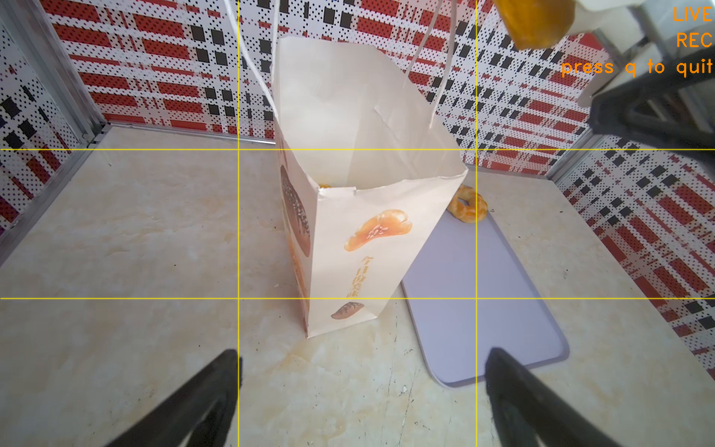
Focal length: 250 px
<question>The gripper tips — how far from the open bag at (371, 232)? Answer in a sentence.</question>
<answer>That's about 11.2 cm.</answer>
